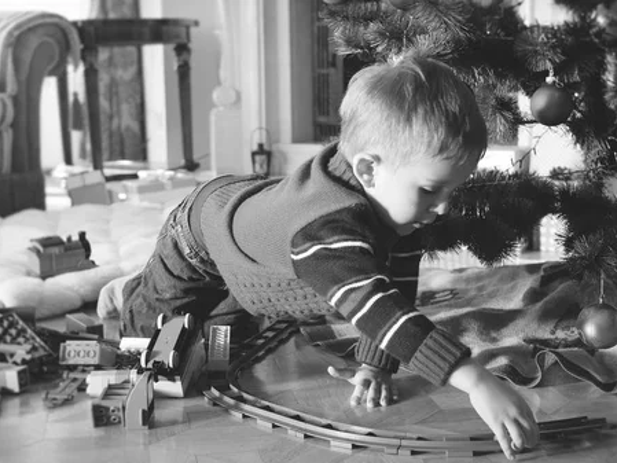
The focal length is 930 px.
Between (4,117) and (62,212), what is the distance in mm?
409

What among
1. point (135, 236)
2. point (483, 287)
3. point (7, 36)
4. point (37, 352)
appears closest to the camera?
point (37, 352)

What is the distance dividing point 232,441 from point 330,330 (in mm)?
440

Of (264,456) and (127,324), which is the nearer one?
(264,456)

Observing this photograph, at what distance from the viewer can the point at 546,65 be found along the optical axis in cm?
130

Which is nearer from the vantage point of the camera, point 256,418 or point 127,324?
point 256,418

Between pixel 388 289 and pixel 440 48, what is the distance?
1.46ft

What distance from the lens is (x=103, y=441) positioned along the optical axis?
1116 millimetres

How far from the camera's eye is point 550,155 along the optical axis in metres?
2.07

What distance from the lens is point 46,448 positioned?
1.10 meters

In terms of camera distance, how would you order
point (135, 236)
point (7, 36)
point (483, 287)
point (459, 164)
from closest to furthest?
1. point (459, 164)
2. point (483, 287)
3. point (135, 236)
4. point (7, 36)

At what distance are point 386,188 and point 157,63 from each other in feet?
10.1

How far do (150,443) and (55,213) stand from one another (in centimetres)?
144

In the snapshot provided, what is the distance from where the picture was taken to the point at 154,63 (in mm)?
4026

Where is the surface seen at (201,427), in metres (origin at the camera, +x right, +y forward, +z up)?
(-0.13, 1.15, -0.24)

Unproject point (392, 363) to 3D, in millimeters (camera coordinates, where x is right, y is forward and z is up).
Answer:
(112, 1238, -177)

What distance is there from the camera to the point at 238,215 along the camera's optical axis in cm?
129

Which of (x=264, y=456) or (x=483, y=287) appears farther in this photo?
(x=483, y=287)

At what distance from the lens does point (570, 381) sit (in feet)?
4.23

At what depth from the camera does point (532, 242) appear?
88.4 inches

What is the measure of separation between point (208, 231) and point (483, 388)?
0.55 m

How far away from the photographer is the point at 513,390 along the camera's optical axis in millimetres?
924

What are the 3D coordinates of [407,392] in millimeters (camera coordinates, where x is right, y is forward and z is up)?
(135, 1257, -219)
